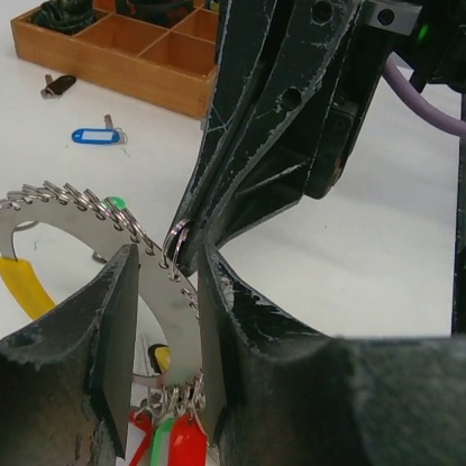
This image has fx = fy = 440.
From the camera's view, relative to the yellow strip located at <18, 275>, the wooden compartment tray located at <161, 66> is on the right.
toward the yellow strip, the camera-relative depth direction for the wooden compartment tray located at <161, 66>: closer
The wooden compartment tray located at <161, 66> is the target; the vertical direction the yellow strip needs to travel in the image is up.
